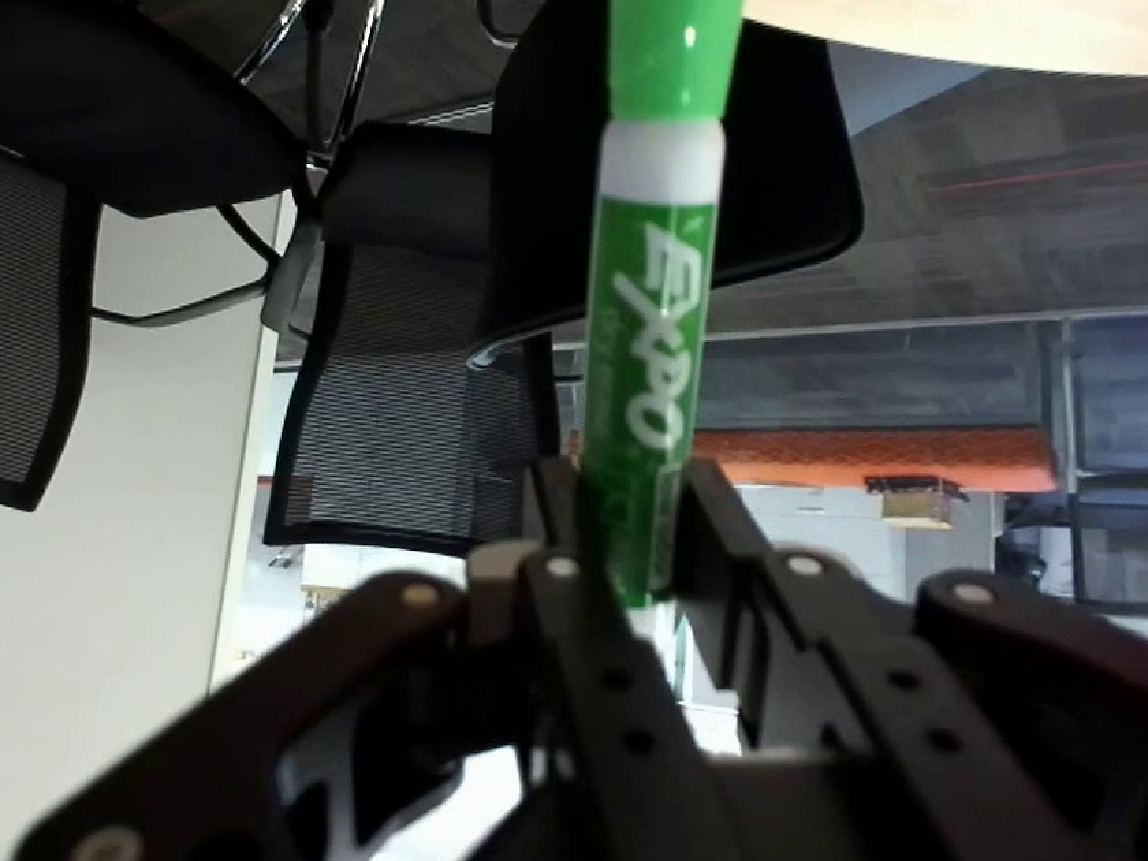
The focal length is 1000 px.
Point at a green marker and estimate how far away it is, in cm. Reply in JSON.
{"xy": [656, 289], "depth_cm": 13.9}
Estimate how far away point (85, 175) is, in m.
1.51
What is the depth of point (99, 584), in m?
2.09
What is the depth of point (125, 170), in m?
1.46
